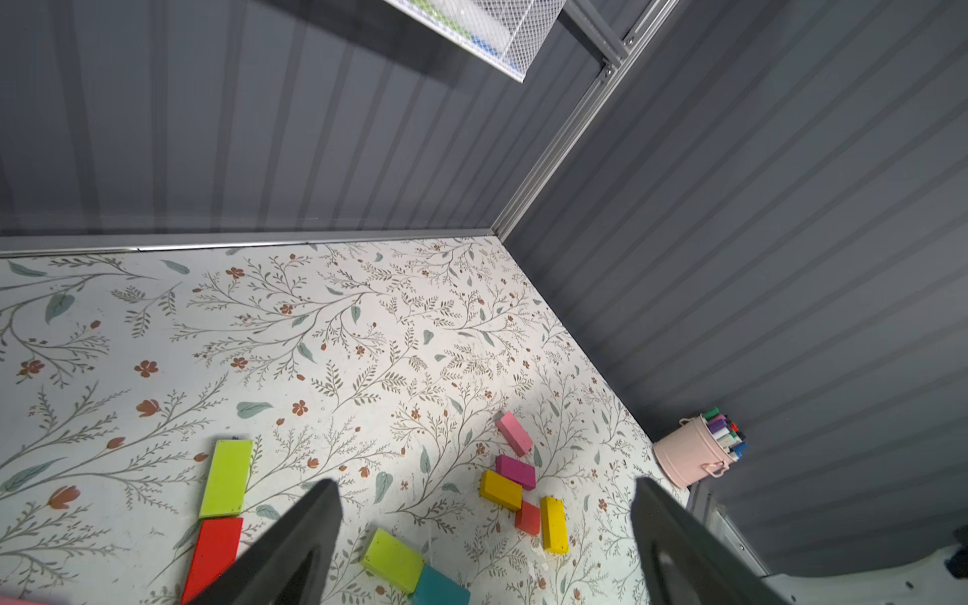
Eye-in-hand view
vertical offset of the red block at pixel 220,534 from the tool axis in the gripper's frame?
The up/down offset of the red block at pixel 220,534 from the tool axis, in gripper coordinates, is 0.198 m down.
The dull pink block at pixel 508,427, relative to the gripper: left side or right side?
My answer: right.
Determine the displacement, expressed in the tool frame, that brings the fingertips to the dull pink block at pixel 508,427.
Shift 0.039 m right, 0.307 m down and 0.320 m forward.
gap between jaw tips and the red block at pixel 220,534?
Close to 0.313 m.
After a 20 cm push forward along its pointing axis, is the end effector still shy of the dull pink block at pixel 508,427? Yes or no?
Yes
